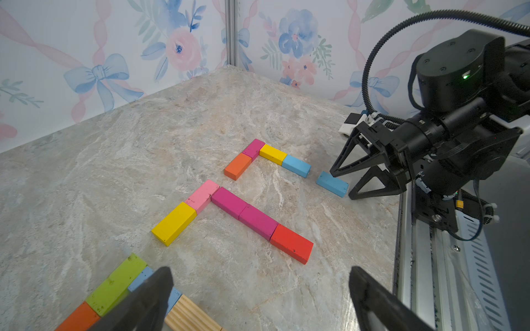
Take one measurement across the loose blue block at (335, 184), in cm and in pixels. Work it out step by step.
True span ≈ 5.8 cm
Opposite edges: (319, 176), (346, 191)
Span in the image = √((346 - 319)² + (191 - 176)²) = 31 px
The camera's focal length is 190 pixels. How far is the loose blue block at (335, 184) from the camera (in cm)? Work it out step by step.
Depth = focal length × true span / span in the image = 190 × 5.8 / 31 = 35.5 cm
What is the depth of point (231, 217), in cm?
31.6
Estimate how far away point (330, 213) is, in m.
0.339
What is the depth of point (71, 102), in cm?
44.2
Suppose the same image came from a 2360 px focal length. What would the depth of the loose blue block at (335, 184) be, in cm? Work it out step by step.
Depth = focal length × true span / span in the image = 2360 × 5.8 / 31 = 441.5 cm
